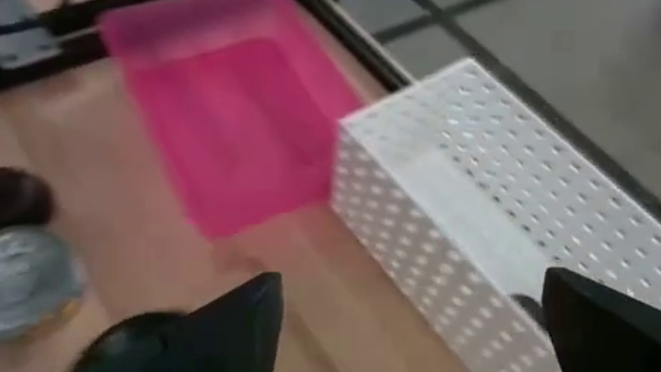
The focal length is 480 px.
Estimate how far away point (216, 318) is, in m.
0.079
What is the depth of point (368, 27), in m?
1.963
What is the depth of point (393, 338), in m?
0.402
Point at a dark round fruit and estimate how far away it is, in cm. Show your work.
Location: (12, 195)
Edge pixels: (8, 167), (14, 225)
Span in pixels = √((14 − 8)² + (225 − 167)²) = 58 px
Actual span ≈ 4.6 cm
Depth = focal length × actual span / span in pixels = 480 × 4.6 / 58 = 38.1 cm
